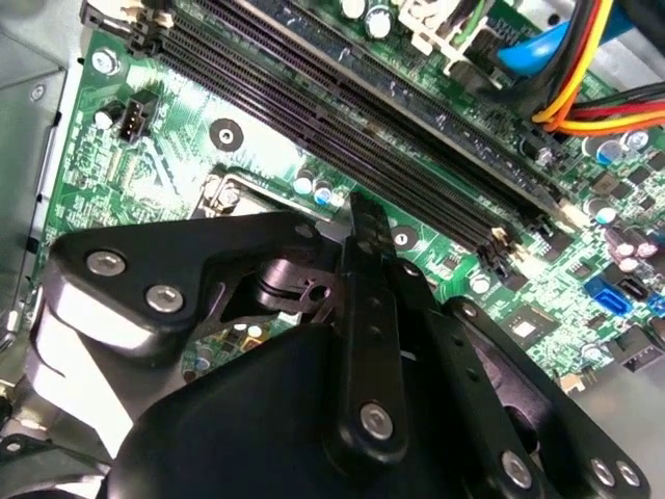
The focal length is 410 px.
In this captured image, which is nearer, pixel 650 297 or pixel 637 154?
pixel 637 154

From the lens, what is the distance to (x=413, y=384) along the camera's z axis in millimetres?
87

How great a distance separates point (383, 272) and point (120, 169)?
10.6 centimetres

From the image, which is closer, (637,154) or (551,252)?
(637,154)

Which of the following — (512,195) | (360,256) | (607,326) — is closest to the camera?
(360,256)

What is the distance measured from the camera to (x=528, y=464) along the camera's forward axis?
0.068 metres

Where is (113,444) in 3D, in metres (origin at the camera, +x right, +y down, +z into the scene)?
(-0.036, 0.032, 0.066)

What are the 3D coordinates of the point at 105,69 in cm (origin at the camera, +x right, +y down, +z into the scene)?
(-7.3, -5.7, 13.1)

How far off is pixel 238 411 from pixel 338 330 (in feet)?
0.095

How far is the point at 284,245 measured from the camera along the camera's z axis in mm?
104

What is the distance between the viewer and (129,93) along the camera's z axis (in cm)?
13.7

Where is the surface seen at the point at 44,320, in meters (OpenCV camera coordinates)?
(-0.050, 0.013, 0.071)

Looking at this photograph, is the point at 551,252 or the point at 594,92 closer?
the point at 594,92

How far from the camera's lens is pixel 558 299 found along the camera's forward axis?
0.171 metres

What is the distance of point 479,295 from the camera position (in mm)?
172

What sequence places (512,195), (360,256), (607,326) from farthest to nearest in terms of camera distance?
(607,326) > (512,195) > (360,256)

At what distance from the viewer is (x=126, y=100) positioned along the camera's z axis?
13.8 centimetres

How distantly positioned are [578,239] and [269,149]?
0.395 ft

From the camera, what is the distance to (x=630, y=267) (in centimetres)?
14.6

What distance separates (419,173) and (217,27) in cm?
7.9

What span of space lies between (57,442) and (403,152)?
0.180m

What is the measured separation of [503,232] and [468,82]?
0.199ft

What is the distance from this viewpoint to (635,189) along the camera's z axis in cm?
14.2
